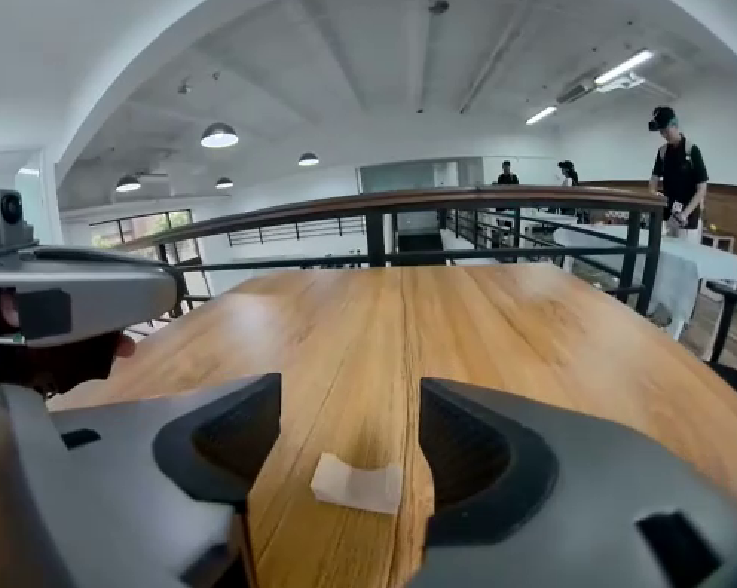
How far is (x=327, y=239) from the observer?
684.4cm

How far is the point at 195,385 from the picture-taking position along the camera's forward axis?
253 mm

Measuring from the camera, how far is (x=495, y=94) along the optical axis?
12.301ft

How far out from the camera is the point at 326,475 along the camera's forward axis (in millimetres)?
164

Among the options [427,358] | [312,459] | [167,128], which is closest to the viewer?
[312,459]

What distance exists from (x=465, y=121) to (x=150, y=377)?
292.23 inches

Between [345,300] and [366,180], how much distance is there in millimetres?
6807

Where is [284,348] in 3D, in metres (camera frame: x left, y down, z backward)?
(0.133, 0.089, -0.343)

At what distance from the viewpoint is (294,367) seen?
11.83 inches

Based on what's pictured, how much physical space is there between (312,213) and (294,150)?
21.633 ft

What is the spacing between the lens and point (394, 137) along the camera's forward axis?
540.8 centimetres

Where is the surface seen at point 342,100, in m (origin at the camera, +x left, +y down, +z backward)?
(0.516, -4.534, -4.128)

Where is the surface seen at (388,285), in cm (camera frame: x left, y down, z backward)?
(-5.1, -2.1, -57.1)

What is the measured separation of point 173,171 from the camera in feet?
11.908

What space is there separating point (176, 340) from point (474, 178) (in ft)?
24.577

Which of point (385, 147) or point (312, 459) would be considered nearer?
point (312, 459)

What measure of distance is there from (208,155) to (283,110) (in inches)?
111.36

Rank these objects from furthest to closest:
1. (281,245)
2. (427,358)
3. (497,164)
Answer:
(281,245) > (497,164) > (427,358)

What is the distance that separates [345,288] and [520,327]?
39.5 cm

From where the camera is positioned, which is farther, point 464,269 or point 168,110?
point 168,110

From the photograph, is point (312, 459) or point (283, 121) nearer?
point (312, 459)

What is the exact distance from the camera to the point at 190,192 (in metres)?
4.293

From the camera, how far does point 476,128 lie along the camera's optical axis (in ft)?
16.407
